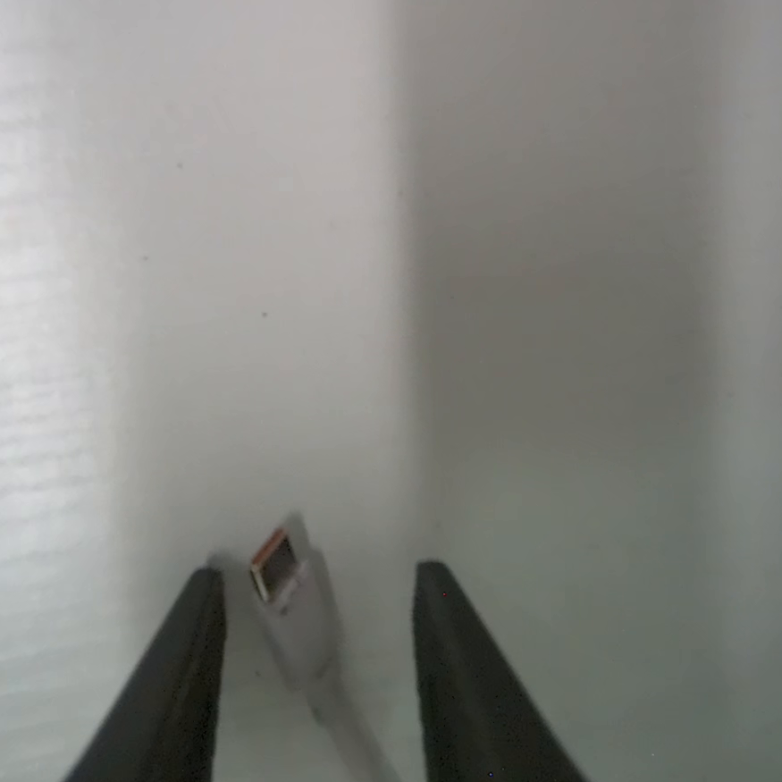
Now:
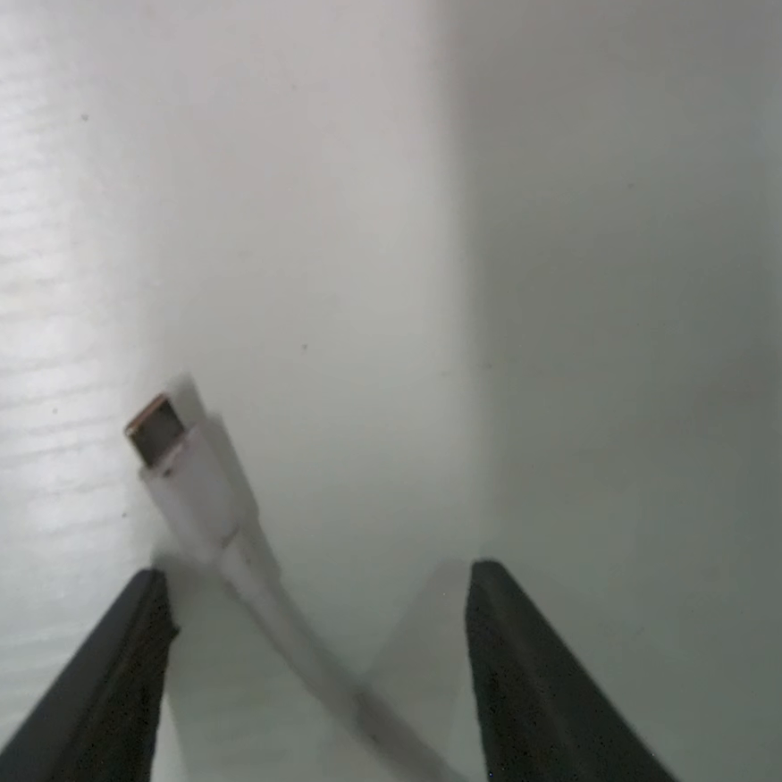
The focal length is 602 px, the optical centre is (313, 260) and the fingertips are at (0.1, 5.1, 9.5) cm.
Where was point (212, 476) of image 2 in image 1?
[315, 611]
